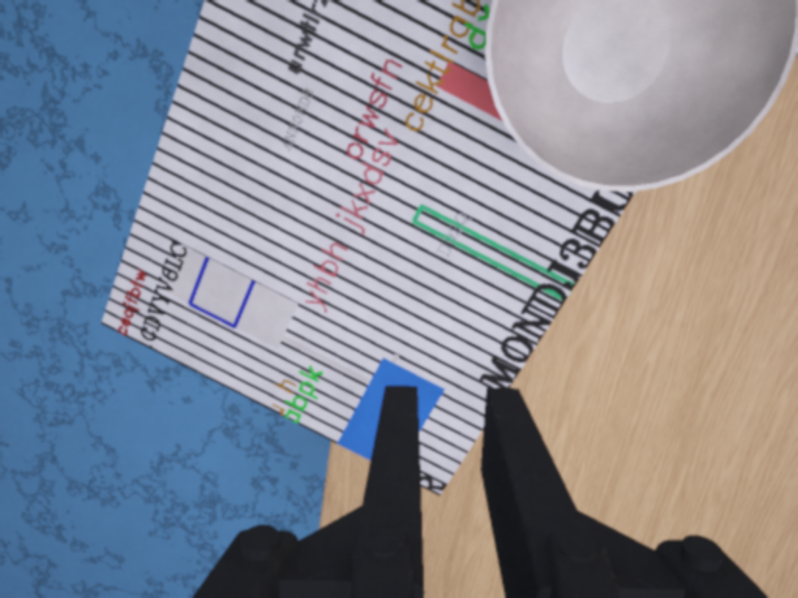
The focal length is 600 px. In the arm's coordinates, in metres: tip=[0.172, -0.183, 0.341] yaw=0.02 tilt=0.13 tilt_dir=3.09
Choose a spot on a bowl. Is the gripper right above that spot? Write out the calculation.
Bowl: at (636, 83)
Where the gripper would land: (479, 189)
Error right in the picture ≈ 0.098 m
Error up in the picture ≈ 0.074 m
Picture right, in the arm's axes = (cos(yaw), sin(yaw)) = (cos(0.02), sin(0.02)) = (1.000, 0.020)
Picture up, in the arm's axes = (-sin(yaw), cos(yaw)) = (-0.020, 1.000)
Move = error right × picture right + error up × picture up = 0.098 × (1.000, 0.020) + 0.074 × (-0.020, 1.000) = (0.097, 0.076) m
New position = tip + move = (0.172, -0.183) + (0.097, 0.076) = (0.269, -0.107) m
Distance to move = √(0.097² + 0.076²) = 0.123 m
Lined up (within 0.02 m)? 0.123 ≥ 0.02, so no
